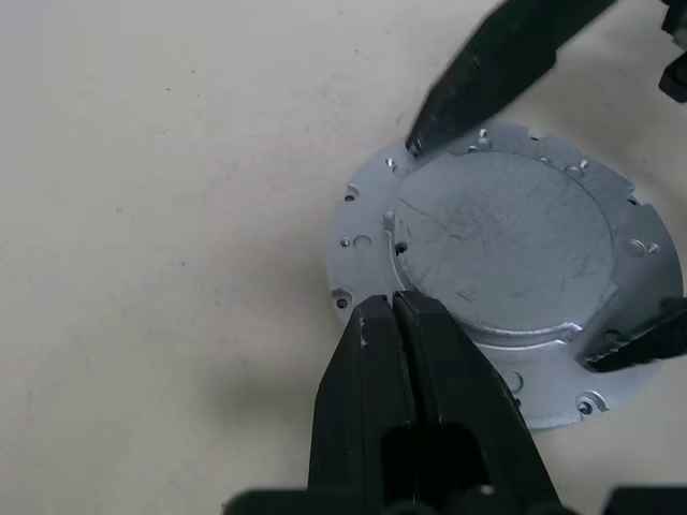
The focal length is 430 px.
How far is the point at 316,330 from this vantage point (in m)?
0.131

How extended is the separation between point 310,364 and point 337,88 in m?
0.114

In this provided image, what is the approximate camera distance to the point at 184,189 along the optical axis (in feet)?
0.504

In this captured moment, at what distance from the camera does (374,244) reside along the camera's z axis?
117 mm

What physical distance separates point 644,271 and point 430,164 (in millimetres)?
62

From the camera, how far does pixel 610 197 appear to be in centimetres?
11.9

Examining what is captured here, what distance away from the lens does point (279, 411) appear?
12.1cm

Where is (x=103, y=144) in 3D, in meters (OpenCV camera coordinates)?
(-0.094, -0.045, 0.163)

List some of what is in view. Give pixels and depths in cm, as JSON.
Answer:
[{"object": "lid", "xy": [506, 241], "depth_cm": 11.0}]

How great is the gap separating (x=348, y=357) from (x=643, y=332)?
69 millimetres

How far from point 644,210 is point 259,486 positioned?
13.1 cm

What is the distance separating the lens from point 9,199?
153mm

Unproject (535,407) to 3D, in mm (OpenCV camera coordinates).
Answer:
(43, 34, 96)

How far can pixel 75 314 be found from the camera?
0.437ft

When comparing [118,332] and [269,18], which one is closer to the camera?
[118,332]

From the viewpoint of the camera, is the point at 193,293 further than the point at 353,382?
Yes

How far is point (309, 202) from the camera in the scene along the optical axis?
151mm

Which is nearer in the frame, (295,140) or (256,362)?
(256,362)
